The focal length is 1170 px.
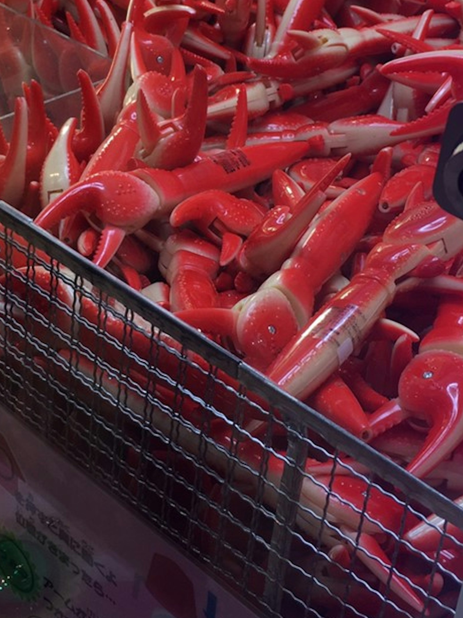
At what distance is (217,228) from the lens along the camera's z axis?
88 centimetres

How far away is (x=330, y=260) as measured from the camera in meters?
0.81

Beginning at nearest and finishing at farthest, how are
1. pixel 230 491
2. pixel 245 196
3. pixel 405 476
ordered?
pixel 405 476, pixel 230 491, pixel 245 196

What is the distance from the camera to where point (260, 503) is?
74 centimetres

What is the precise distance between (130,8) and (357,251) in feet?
1.20

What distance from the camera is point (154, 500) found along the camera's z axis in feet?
2.72

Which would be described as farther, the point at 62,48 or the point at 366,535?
the point at 62,48

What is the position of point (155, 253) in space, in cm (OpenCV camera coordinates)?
(-6, -4, 90)

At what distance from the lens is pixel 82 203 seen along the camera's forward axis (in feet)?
2.79

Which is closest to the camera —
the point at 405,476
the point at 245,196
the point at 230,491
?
the point at 405,476

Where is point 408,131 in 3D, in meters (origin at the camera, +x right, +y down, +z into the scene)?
(0.14, -0.14, 0.92)

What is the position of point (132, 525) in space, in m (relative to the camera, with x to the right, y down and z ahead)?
(-0.07, 0.15, 0.84)

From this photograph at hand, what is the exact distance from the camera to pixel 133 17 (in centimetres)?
104

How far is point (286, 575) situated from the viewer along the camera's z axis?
752 mm

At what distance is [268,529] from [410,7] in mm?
551

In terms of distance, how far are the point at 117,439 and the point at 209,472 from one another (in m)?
0.09

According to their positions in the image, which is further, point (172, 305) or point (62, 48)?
point (62, 48)

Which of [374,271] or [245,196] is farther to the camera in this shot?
[245,196]

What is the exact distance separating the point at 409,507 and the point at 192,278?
0.24 metres

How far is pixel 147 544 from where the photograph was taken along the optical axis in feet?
2.74

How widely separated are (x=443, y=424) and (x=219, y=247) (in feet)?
0.79

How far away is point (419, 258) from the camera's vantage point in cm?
78

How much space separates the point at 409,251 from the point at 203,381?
0.16 metres
